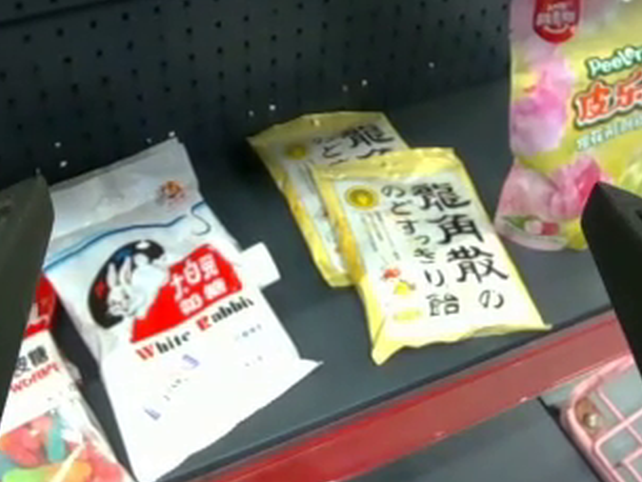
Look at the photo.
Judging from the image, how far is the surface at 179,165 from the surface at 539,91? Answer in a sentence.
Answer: My estimate is 10 inches.
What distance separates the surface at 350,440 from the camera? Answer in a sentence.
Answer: That's 18 inches.
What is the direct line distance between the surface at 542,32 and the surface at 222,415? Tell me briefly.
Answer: About 13 inches apart.
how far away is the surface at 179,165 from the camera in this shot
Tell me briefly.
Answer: 21 inches.
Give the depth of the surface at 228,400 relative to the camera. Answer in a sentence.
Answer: It's 18 inches away.
